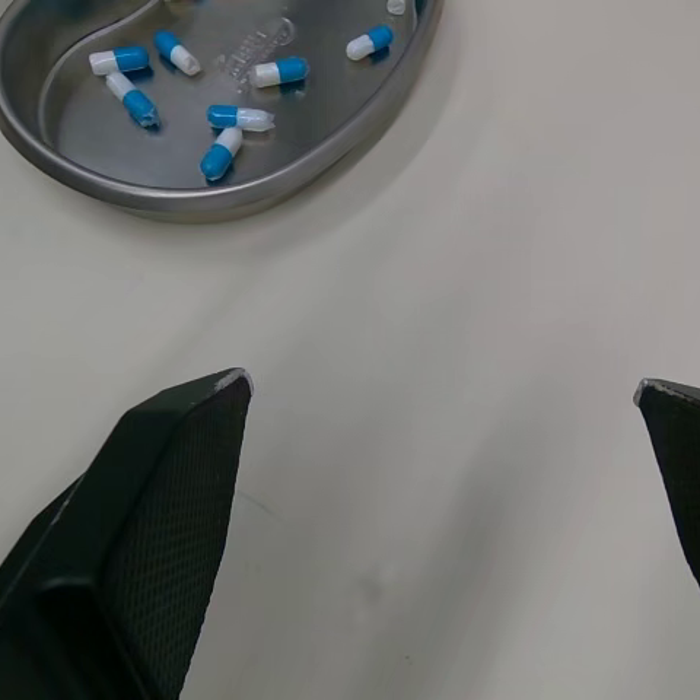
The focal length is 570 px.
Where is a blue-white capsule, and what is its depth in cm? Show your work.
Location: (379, 37)
Edges: (347, 54), (391, 32)
Size in the image = sqrt((391 - 347)^2 + (54 - 32)^2) = 49 px
Real size ≈ 1.9 cm
Distance = focal length * real size / size in the image = 570 * 1.9 / 49 = 22.1 cm
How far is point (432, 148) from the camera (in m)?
0.21
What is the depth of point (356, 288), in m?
0.19
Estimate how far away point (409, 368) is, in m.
0.18
